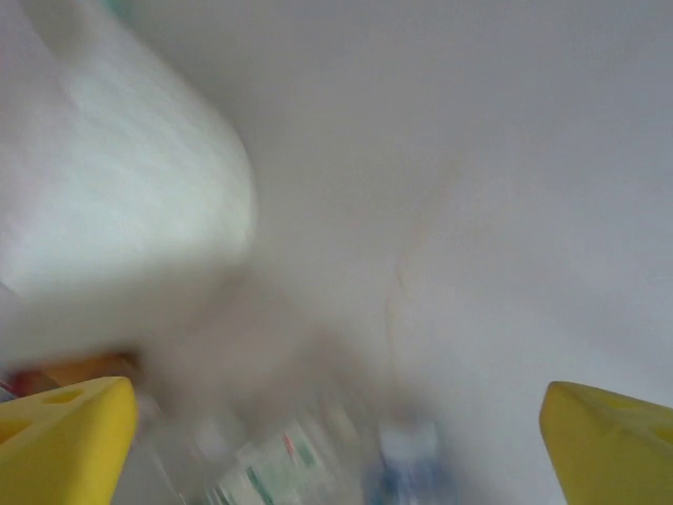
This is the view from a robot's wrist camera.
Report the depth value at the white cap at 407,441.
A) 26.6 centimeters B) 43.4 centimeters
A)
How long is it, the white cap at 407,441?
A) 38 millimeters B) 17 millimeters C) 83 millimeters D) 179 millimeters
A)
